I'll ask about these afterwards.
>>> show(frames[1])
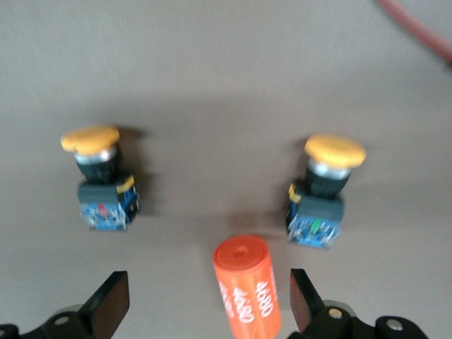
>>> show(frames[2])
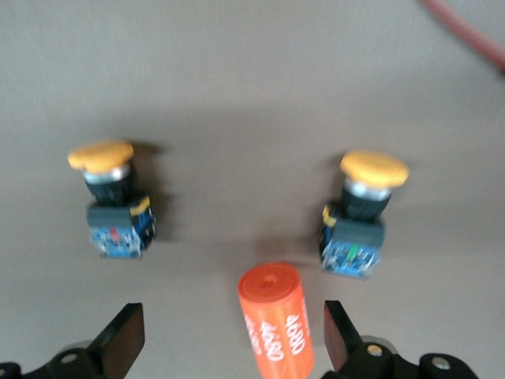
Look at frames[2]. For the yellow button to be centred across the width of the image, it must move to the left.
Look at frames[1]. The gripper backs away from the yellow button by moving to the left.
